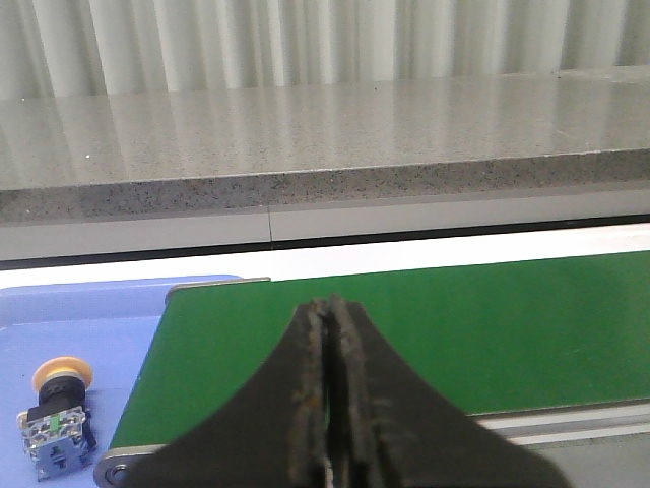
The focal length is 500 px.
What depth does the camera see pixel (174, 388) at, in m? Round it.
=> roughly 0.28 m
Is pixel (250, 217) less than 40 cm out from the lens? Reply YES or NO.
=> NO
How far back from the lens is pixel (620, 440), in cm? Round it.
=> roughly 26 cm
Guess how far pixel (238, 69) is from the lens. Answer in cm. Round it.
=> roughly 103 cm
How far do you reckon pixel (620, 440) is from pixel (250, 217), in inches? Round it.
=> roughly 16 in
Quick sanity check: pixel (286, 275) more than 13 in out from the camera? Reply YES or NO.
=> YES
